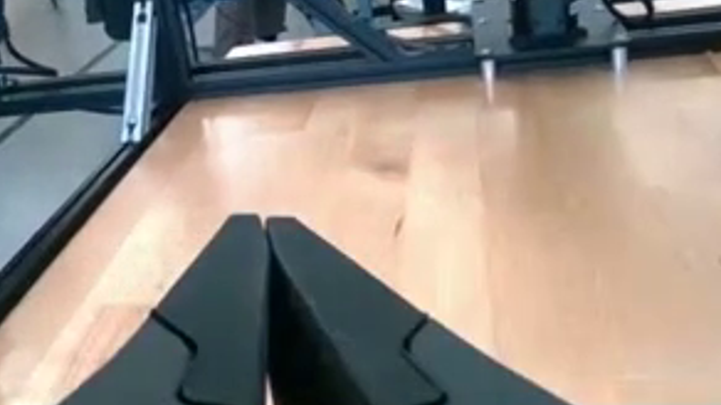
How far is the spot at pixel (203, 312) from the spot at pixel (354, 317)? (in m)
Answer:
Roughly 0.014 m
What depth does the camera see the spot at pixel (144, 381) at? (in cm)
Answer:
Roughly 6.3 cm
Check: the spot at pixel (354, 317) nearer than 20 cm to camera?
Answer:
Yep
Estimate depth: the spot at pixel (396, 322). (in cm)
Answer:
Roughly 7.7 cm
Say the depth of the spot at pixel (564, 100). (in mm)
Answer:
Roughly 683 mm
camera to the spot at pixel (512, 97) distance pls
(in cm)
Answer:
Roughly 70.3 cm
